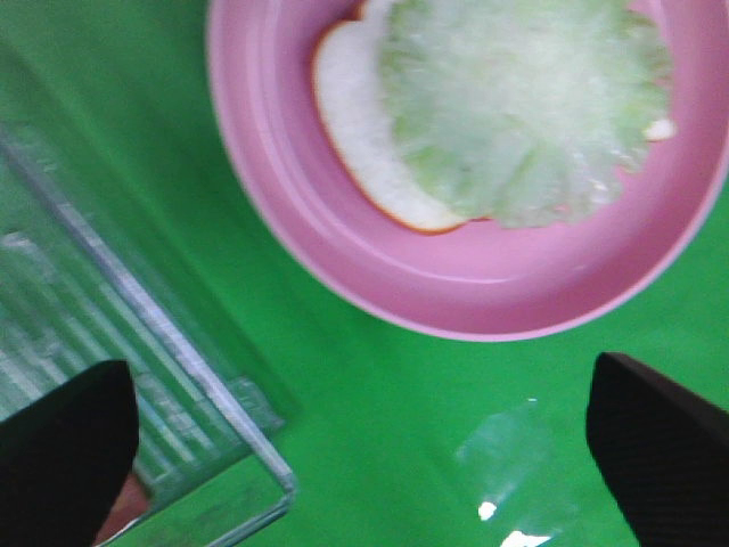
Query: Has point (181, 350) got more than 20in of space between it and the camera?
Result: No.
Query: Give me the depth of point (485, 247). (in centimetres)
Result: About 25.4cm.
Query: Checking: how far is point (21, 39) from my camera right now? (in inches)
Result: Point (21, 39) sits about 8.9in away.
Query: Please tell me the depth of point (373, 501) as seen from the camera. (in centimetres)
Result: It's 28.6cm away.
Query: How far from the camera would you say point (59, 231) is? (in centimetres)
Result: Around 24.3cm.
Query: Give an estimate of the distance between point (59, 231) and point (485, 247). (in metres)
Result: 0.186m
